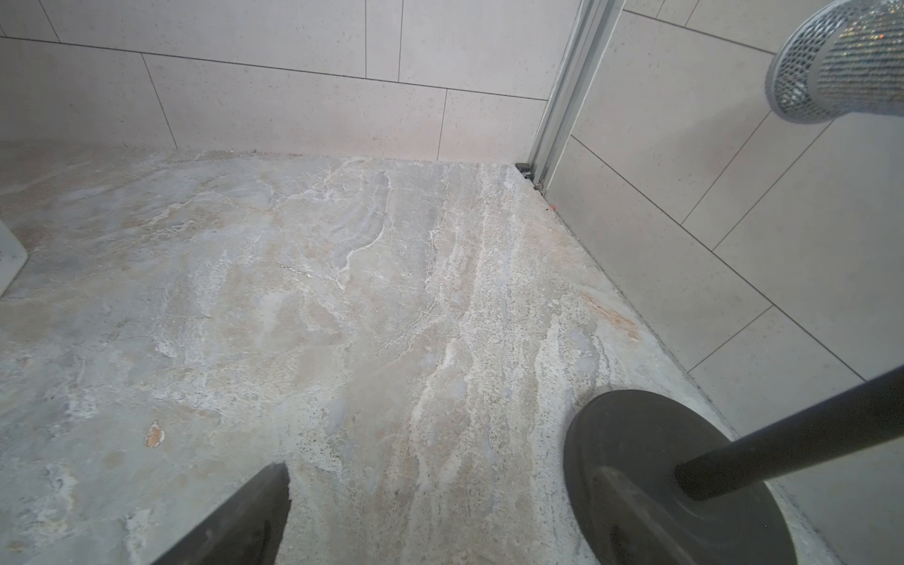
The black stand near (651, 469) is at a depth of 168 mm.
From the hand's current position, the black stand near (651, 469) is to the right.
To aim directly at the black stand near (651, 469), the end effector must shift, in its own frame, down.
